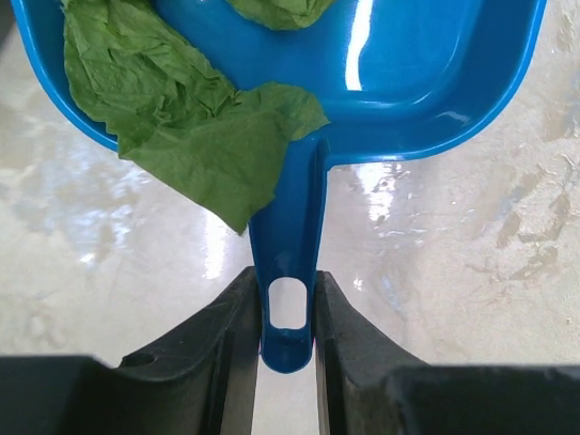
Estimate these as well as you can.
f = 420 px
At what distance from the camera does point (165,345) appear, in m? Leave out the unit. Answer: 0.083
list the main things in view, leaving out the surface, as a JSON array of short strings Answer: ["blue dustpan", "crumpled green paper", "black gripper fingers"]
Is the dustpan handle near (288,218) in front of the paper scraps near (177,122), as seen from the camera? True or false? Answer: False
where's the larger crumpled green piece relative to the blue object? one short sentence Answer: It's lying in the blue dustpan, hanging over its edge near the handle.
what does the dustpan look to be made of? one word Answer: Plastic
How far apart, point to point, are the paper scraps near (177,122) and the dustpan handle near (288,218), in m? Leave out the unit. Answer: 0.041
